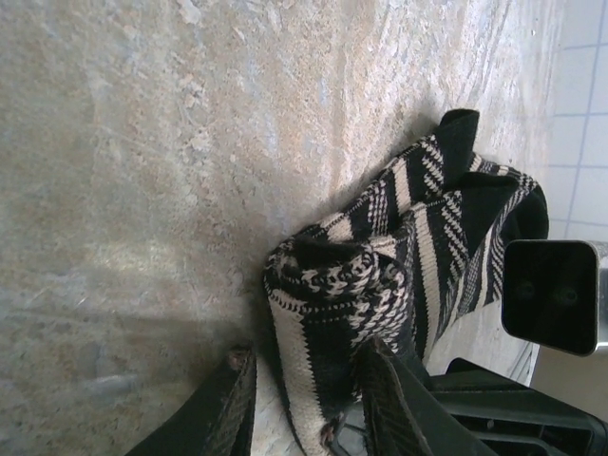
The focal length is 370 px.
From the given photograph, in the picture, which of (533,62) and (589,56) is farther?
(589,56)

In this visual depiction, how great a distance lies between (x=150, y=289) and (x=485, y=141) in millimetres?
224

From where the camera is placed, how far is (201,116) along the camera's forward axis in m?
0.078

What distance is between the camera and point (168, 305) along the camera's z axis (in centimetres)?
7.9

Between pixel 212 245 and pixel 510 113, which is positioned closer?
pixel 212 245

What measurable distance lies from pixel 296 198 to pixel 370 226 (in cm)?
3.1

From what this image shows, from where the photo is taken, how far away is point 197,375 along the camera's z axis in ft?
0.285

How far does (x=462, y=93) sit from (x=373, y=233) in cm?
11.1

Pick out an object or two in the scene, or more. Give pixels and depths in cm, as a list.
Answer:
- black-and-white striped knit sock [332, 295]: 8.5 cm
- marbled beige table [143, 190]: 7.1 cm

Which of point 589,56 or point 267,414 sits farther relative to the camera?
point 589,56

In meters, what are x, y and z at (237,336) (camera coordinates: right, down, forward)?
(-0.017, 0.027, 0.095)

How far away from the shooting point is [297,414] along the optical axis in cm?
10.4

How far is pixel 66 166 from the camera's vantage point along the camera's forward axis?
61 millimetres

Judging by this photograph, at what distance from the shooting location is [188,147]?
0.077m

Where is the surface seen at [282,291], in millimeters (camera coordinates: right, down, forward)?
(-5, 15, 90)

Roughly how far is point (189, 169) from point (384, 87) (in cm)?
8.4

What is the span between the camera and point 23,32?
2.13 inches

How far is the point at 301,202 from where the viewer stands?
4.19 inches
